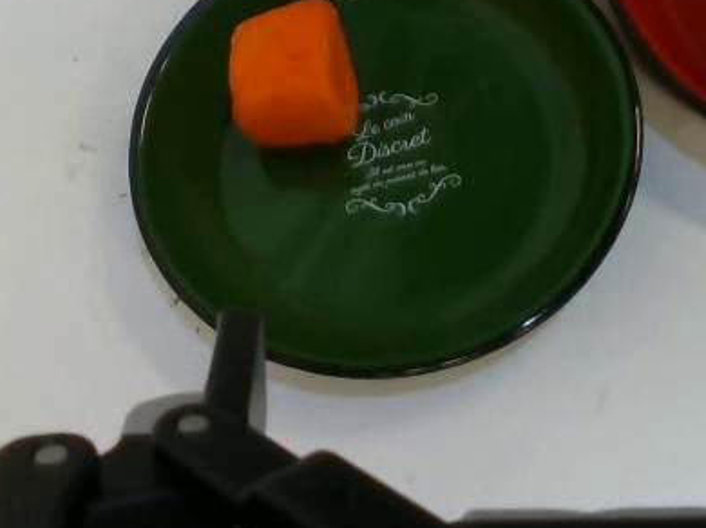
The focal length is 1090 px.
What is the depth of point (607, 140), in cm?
46.9
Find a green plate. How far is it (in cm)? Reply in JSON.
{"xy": [402, 248], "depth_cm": 48.2}
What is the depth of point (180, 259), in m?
0.474
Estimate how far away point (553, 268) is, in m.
0.447
